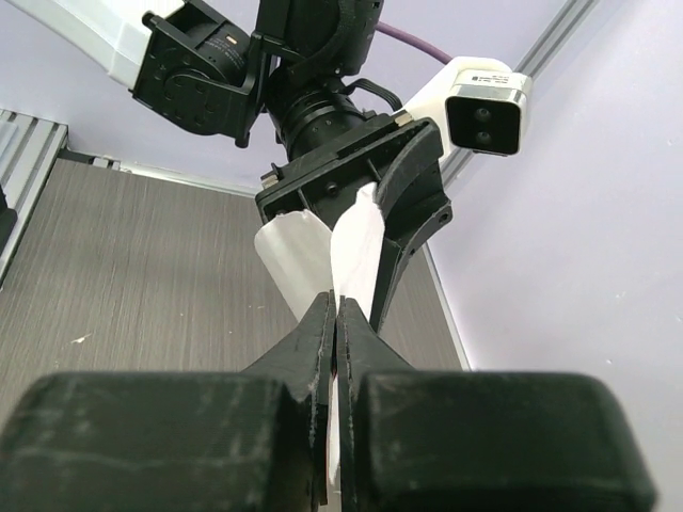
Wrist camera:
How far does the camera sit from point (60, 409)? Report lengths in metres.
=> 0.033 m
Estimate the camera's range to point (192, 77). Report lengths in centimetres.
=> 25.7 cm
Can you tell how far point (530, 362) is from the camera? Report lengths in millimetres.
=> 661 mm
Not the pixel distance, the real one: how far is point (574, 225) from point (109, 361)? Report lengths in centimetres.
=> 67.5 cm
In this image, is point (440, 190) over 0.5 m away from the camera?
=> No
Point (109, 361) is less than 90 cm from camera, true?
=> Yes
